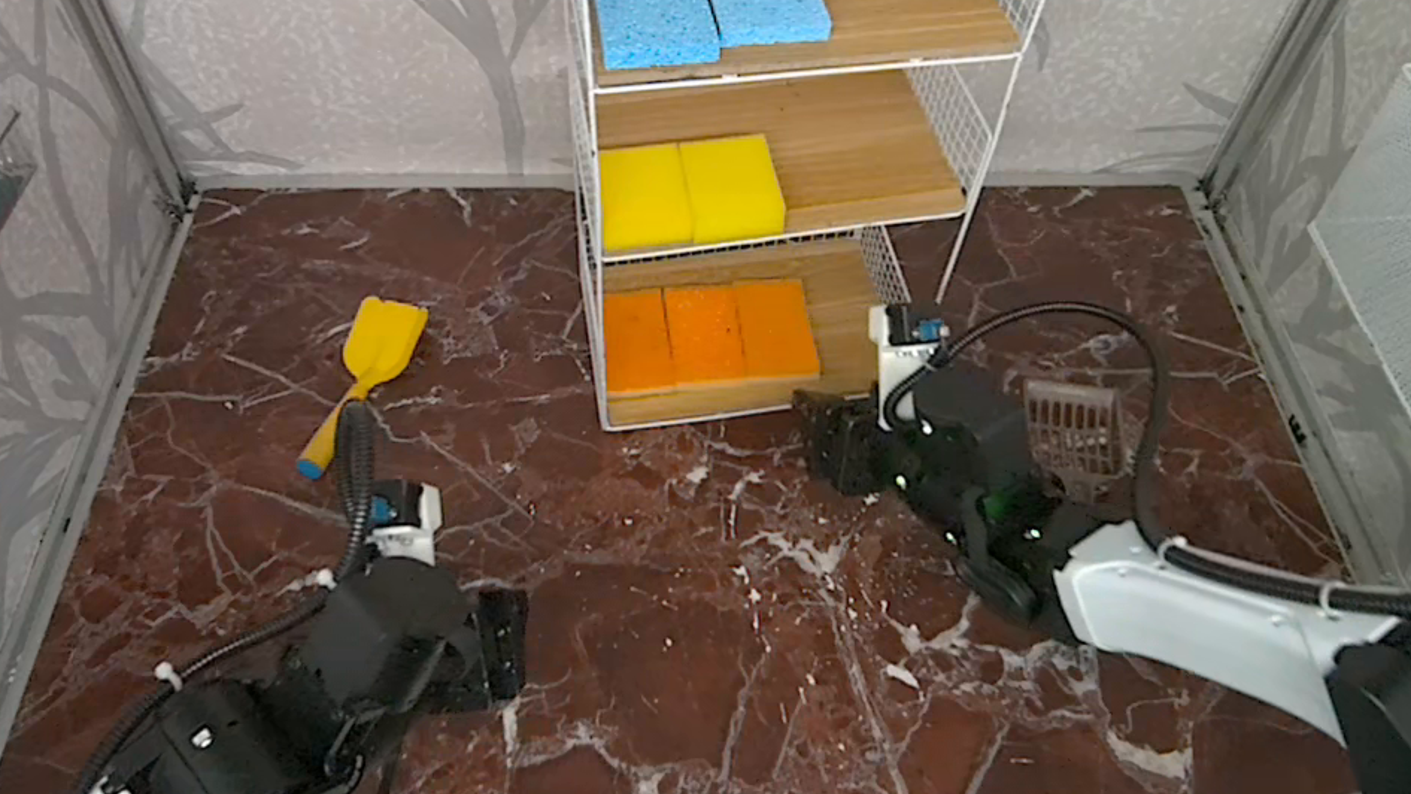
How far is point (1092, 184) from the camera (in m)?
1.259
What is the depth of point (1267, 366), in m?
1.107
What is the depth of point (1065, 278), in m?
1.165
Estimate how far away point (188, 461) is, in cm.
101.8
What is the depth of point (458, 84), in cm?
118.0
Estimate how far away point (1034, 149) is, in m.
1.266
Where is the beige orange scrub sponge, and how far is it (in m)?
(654, 336), 1.068 m
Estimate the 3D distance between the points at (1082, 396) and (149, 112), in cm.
100.0
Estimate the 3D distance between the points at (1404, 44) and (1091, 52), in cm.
27.4
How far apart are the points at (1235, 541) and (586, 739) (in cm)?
58.5
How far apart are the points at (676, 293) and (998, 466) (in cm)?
48.1
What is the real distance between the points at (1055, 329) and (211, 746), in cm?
87.3
